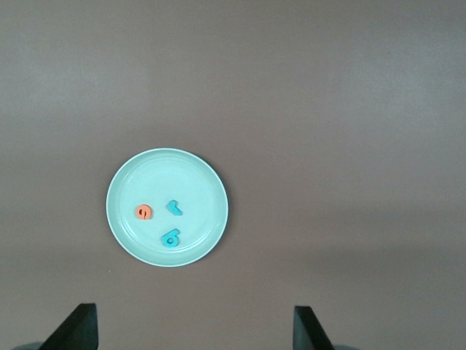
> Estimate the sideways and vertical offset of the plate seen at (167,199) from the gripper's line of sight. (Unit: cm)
Left: 7.4 centimeters / up: 0.1 centimeters
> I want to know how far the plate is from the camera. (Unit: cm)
About 56.1 centimeters
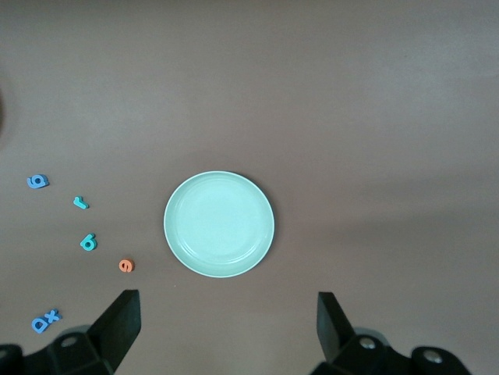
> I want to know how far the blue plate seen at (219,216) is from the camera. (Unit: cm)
About 55.9 centimeters
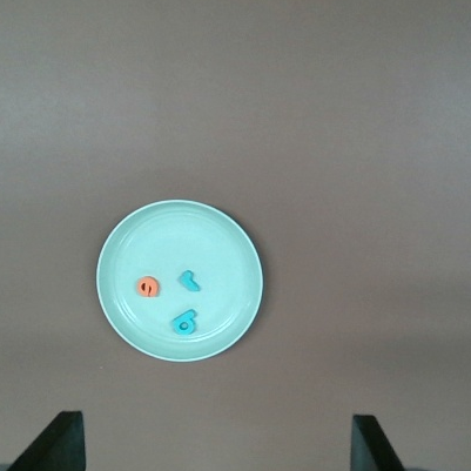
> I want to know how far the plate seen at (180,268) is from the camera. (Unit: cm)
About 56.1 centimeters
